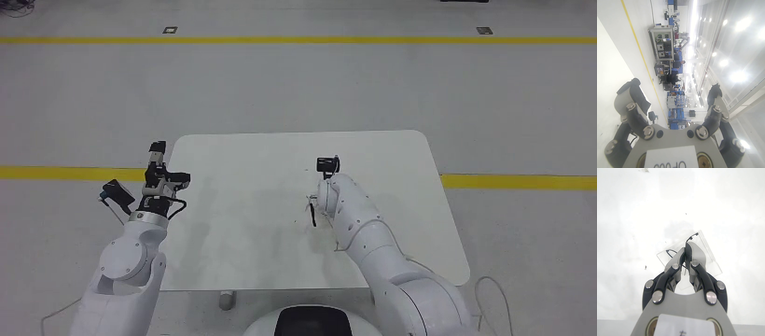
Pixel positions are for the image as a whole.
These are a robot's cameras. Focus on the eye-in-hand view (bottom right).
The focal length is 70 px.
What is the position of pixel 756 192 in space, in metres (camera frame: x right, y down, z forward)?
(0.140, -0.110, 0.114)

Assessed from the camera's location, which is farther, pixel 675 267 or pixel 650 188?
pixel 650 188

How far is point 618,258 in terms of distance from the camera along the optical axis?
0.660ft

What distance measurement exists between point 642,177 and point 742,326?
48.1 centimetres

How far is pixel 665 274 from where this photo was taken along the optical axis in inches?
3.12

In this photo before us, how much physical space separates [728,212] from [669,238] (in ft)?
0.444

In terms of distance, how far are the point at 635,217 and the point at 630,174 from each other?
7.7 centimetres

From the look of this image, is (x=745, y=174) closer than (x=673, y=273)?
No

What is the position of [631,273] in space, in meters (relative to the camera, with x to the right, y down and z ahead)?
(-0.140, 0.058, 0.214)

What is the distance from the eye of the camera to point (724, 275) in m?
0.187

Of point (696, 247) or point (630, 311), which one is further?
point (630, 311)

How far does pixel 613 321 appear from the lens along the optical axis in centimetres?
28.7

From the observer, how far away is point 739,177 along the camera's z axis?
0.110 meters

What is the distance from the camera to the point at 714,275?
190 millimetres

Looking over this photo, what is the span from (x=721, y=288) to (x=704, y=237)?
11.2cm

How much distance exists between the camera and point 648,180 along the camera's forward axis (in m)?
0.129

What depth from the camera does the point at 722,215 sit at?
0.444ft
